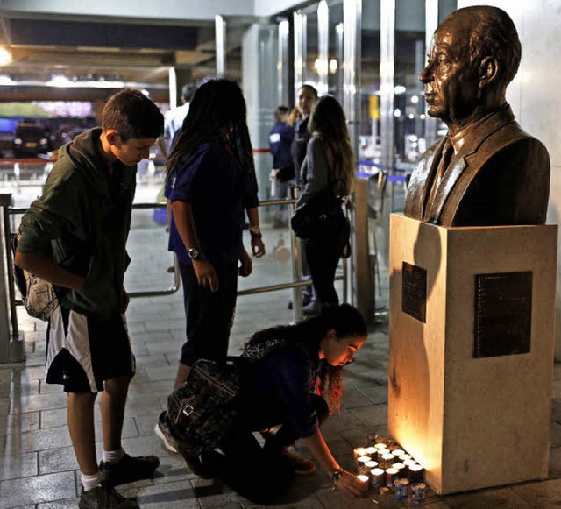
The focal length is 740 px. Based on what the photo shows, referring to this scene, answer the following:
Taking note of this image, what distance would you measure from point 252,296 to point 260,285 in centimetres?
52

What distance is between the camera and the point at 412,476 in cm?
318

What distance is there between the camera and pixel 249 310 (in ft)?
21.0

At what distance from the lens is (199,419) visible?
9.91ft

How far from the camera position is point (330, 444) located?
3.61 meters

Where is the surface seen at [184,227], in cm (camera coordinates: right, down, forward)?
(-44, -13, 339)

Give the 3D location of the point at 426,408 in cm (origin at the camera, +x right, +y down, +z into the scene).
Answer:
(62, 65, 311)

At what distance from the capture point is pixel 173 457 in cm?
350

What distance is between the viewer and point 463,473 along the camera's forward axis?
10.1ft

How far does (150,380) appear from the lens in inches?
181

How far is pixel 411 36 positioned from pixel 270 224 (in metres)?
3.87

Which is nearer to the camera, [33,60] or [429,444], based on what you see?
[429,444]

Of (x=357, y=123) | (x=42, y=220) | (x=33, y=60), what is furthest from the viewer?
(x=33, y=60)

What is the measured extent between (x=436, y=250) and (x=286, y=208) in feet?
26.5

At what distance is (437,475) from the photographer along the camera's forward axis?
307 cm

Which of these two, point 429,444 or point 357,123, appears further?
point 357,123

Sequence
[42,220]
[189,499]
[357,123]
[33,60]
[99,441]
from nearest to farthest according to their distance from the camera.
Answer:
1. [42,220]
2. [189,499]
3. [99,441]
4. [357,123]
5. [33,60]

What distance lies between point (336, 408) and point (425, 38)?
17.1 feet

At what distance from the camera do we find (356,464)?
3363 millimetres

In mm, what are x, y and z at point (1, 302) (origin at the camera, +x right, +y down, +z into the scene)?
(-1864, 322, 4910)

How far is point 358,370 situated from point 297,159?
2197mm

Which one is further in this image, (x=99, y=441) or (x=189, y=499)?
(x=99, y=441)

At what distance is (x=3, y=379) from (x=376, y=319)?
286cm
